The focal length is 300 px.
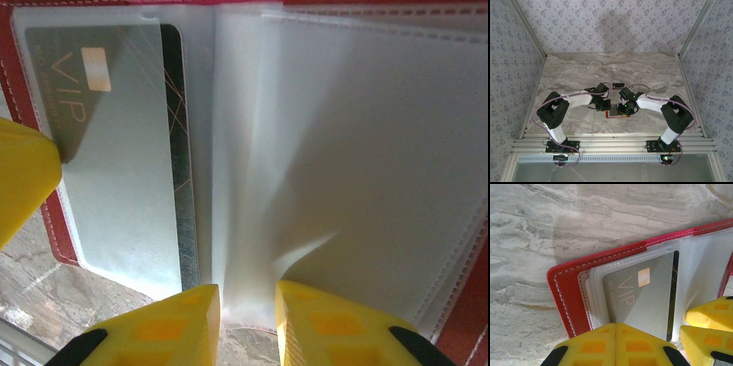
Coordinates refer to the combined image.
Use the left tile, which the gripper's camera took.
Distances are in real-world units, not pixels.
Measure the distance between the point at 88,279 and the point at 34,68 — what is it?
10.0 centimetres

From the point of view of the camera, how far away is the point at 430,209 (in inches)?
2.59

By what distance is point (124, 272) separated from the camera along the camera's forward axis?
0.119 m

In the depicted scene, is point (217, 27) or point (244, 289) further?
point (244, 289)

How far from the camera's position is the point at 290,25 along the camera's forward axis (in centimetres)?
6.2

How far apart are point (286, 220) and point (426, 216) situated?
0.108ft

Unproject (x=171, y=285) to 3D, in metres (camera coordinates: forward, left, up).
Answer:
(0.110, 0.027, -0.038)

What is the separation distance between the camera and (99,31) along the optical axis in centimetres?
7.7

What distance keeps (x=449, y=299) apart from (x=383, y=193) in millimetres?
32

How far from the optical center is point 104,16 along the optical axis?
0.076 metres

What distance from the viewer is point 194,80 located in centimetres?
7.4

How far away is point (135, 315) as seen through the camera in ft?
0.231

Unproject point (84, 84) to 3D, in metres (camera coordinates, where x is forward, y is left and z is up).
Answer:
(0.086, 0.046, 0.028)

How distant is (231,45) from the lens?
0.067 metres

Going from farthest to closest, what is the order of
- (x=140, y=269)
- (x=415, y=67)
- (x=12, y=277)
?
(x=12, y=277) → (x=140, y=269) → (x=415, y=67)

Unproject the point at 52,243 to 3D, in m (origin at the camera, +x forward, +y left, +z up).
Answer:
(0.134, 0.087, -0.027)

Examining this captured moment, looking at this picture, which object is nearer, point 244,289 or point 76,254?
point 244,289

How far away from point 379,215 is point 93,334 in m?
0.069

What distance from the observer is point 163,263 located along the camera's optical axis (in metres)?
0.106

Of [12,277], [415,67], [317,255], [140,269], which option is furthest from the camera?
[12,277]

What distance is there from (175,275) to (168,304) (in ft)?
0.101

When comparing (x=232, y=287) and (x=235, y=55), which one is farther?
(x=232, y=287)

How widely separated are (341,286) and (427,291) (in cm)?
2.1
